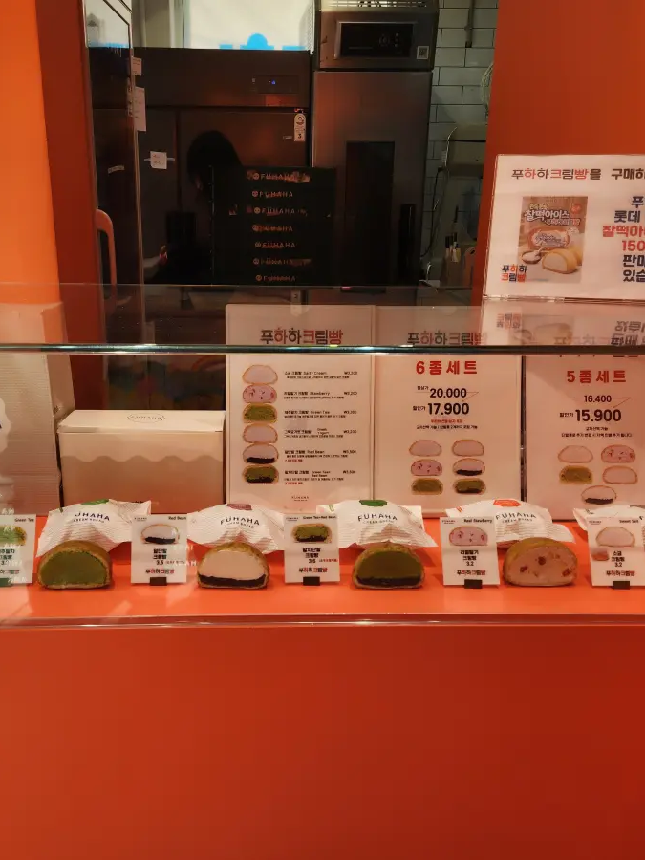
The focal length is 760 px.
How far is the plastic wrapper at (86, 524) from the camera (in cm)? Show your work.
Opposite edges: (45, 521), (150, 513)
Physical size: about 13.6 cm
Size in pixels = sqrt((150 - 45)^2 + (521 - 513)^2) = 105 px
Distance from the camera = focal length * physical size / size in pixels = 760 * 13.6 / 105 = 98.4 cm
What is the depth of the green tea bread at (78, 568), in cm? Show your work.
Opposite edges: (37, 565), (111, 565)
Physical size: about 8.8 cm
Size in pixels = 111 - 37 = 74 px
Distance from the camera = focal length * physical size / size in pixels = 760 * 8.8 / 74 = 90.4 cm
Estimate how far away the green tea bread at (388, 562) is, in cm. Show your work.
Opposite edges: (353, 566), (424, 566)
Physical size: about 8.5 cm
Size in pixels = 424 - 353 = 71 px
Distance from the camera = focal length * physical size / size in pixels = 760 * 8.5 / 71 = 91.0 cm
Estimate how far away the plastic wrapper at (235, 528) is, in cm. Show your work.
Opposite edges: (187, 519), (283, 532)
Physical size: about 12.8 cm
Size in pixels = sqrt((283 - 187)^2 + (532 - 519)^2) = 97 px
Distance from the camera = focal length * physical size / size in pixels = 760 * 12.8 / 97 = 100.3 cm
